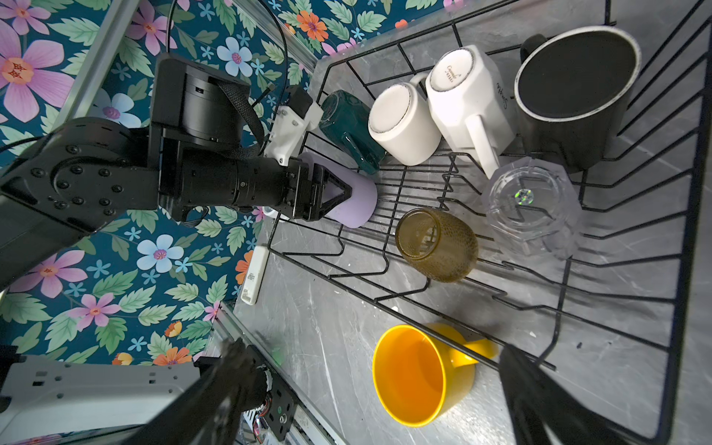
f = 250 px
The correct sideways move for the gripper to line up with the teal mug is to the left.
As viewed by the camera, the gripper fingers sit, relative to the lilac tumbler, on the right.
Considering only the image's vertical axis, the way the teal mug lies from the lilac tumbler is up.
